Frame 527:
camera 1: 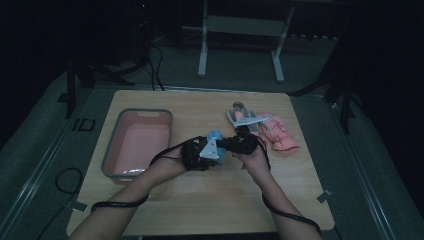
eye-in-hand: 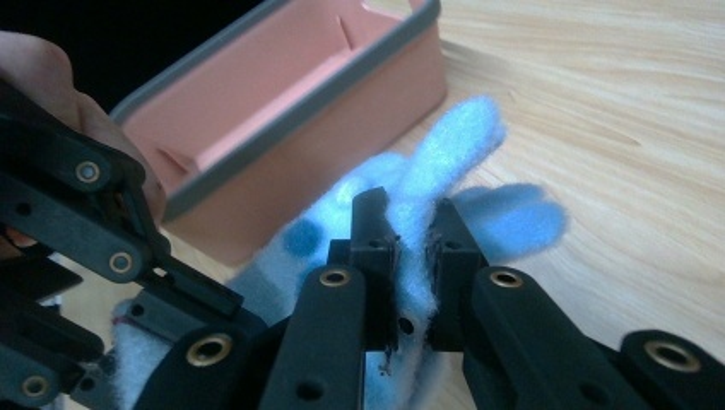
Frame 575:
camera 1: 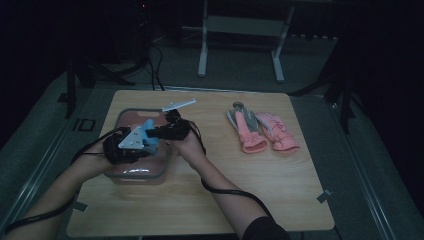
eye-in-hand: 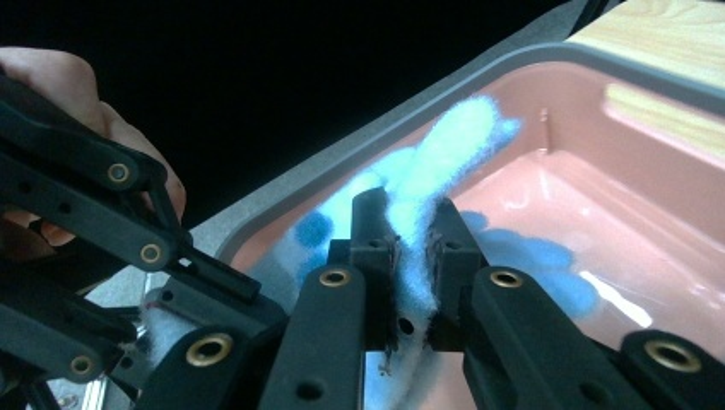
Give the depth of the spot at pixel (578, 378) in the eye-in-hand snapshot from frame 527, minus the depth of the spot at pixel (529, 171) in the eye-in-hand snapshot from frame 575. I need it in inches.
-9.4 inches
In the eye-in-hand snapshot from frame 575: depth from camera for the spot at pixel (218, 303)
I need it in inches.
4.0 inches
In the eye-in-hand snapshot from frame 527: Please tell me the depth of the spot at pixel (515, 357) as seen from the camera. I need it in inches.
2.1 inches
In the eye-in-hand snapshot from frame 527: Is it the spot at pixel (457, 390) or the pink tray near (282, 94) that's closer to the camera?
the spot at pixel (457, 390)
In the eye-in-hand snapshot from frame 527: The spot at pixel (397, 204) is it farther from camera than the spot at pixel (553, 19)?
no
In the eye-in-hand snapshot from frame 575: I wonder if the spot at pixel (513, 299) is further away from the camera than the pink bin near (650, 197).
no
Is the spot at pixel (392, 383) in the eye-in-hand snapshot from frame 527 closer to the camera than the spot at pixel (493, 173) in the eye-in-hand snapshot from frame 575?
yes
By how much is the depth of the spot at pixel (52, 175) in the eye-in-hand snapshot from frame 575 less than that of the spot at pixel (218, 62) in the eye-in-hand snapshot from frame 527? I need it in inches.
11.0 inches
